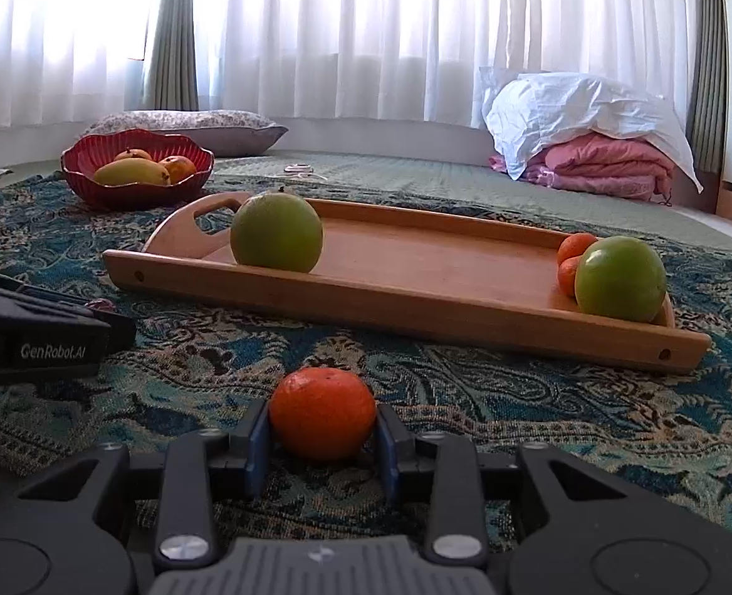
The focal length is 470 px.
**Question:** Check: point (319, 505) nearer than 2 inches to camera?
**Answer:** No.

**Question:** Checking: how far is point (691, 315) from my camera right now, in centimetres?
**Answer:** About 30.6 centimetres.

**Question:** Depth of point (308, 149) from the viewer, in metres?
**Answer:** About 1.800 metres.

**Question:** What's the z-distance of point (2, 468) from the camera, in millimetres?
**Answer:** About 115 millimetres.

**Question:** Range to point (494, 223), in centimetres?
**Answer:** About 45.8 centimetres.

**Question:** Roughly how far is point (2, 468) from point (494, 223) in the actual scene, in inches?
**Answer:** About 17.6 inches.

